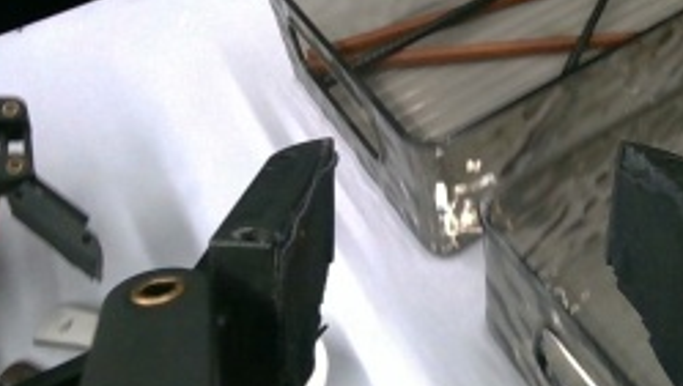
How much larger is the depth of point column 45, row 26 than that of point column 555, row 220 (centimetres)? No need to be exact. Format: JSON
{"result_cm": 21}
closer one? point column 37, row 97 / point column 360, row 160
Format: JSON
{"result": "point column 360, row 160"}
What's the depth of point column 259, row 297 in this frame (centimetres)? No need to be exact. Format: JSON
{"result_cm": 7}
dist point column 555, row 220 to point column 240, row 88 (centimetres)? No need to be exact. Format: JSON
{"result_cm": 20}
